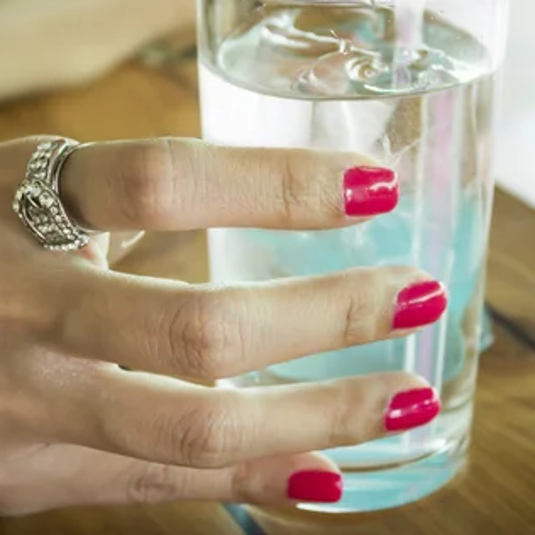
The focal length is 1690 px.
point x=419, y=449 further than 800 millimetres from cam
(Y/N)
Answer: N
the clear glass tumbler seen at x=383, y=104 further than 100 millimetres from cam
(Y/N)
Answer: Y
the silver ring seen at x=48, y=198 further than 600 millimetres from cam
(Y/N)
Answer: N
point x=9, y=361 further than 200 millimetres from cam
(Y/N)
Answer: Y
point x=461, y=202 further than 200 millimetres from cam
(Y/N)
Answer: Y
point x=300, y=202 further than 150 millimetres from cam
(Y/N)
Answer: Y
